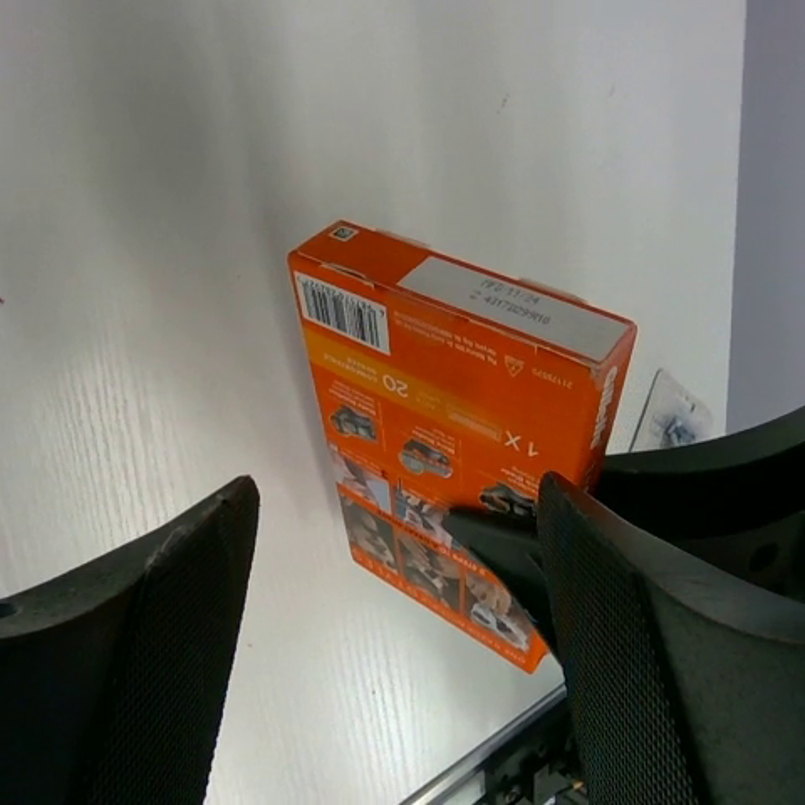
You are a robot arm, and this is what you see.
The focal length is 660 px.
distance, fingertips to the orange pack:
47 mm
